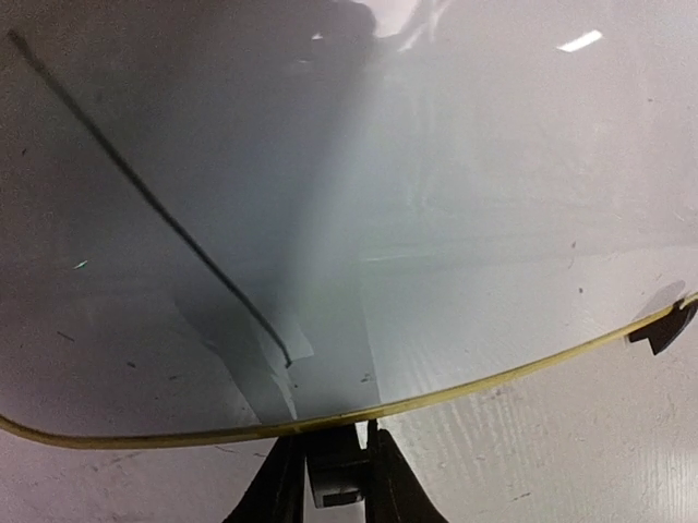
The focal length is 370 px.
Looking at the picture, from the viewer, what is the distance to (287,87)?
12.2 cm

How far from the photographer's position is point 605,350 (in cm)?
13.6

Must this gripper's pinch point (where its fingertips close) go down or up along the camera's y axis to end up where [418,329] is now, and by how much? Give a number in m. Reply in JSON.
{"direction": "up", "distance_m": 0.027}

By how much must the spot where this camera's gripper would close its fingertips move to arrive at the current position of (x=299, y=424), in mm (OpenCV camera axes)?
(-13, 0, 11)

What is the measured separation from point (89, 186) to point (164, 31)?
7.0 cm

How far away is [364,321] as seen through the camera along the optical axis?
4.49 inches

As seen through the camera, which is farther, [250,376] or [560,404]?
[560,404]

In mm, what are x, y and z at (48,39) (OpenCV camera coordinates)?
(-127, -94, 107)

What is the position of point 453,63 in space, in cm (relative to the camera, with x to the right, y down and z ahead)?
(4.8, -8.1, 13.9)

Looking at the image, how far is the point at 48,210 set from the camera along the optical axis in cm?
9.9

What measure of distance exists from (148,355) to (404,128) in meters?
0.12

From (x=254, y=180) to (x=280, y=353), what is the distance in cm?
5.5

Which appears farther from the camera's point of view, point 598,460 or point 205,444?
point 598,460

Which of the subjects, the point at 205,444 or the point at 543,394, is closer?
the point at 205,444

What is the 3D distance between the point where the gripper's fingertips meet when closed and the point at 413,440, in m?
0.03

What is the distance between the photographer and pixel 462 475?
0.11m

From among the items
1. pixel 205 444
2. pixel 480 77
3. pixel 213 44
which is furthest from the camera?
pixel 480 77

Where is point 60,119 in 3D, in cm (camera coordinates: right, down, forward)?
(-10.5, -5.1, 10.6)

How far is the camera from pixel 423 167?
0.13 meters

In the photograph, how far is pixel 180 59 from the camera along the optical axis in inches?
4.65

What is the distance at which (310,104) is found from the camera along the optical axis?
123 mm

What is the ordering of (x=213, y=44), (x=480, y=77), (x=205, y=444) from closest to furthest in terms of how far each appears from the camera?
(x=205, y=444)
(x=213, y=44)
(x=480, y=77)

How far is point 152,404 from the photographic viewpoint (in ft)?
0.32

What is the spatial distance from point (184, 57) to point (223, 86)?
0.02m

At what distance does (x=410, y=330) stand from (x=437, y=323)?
0.033 feet

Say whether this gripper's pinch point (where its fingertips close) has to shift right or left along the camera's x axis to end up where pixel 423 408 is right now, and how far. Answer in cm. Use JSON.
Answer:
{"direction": "right", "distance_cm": 2.8}

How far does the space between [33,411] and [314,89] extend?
0.15 m
